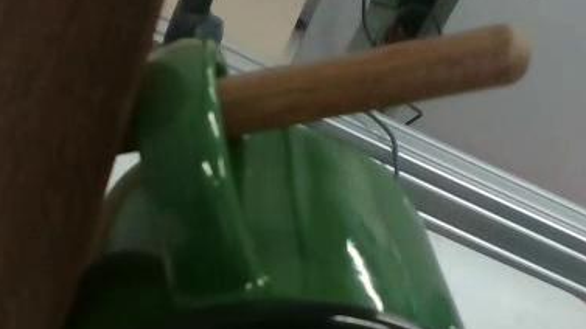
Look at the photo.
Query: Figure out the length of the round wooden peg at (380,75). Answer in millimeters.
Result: 42 mm
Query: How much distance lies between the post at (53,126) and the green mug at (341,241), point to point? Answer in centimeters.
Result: 5.4 cm
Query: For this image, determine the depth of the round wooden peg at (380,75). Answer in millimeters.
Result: 128 mm
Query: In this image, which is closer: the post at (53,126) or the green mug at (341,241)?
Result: The post
